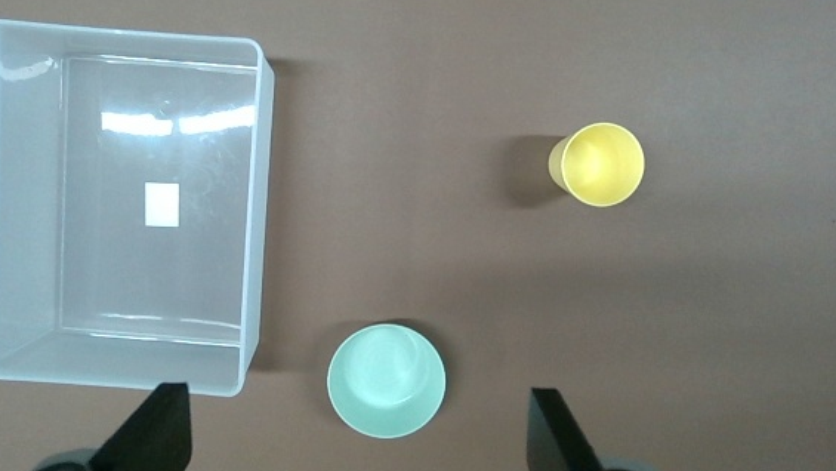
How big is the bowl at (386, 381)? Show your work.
True size ≈ 12.4 cm
Opposite edges: (327, 381), (446, 381)
Apparent size = 446 - 327 = 119 px
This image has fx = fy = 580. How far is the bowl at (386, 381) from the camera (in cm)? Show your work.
Distance from the camera = focal length × true size / apparent size = 580 × 12.4 / 119 = 60.4 cm
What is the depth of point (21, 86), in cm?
53.4
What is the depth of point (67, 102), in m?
0.595
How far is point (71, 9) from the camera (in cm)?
58.8
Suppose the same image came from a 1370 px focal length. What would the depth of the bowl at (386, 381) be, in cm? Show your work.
Distance from the camera = focal length × true size / apparent size = 1370 × 12.4 / 119 = 142.8 cm
